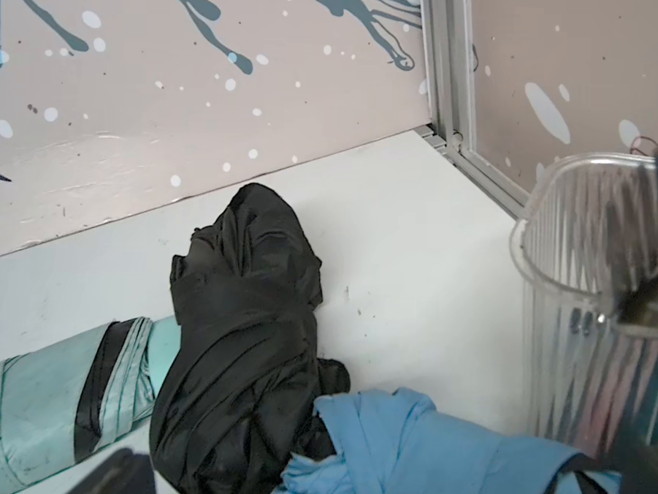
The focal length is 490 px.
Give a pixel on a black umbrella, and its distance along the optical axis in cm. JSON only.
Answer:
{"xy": [242, 350], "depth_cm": 22.5}

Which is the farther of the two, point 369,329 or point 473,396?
point 369,329

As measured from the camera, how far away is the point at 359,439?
193 mm

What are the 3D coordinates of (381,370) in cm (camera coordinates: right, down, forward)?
(3.1, 6.2, 28.0)

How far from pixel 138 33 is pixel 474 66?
0.332 meters

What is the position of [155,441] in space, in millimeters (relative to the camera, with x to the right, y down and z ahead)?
(-69, 72, 219)

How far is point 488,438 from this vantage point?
183mm

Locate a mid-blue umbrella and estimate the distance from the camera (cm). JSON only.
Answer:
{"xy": [438, 486], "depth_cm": 17.4}

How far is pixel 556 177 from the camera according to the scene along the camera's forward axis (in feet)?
0.639

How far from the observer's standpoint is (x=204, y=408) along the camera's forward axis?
0.695ft

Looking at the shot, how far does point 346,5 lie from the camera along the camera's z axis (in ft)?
1.629

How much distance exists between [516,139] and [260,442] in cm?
37.4

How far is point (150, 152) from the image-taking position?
0.505 meters

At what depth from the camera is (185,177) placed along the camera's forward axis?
52.1 cm

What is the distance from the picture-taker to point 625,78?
0.304 meters

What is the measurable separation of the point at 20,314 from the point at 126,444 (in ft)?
0.542

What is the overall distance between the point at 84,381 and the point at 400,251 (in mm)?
205

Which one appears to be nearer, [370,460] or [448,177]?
[370,460]

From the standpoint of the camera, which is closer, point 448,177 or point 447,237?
point 447,237

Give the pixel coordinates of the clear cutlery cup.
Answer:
(642, 335)
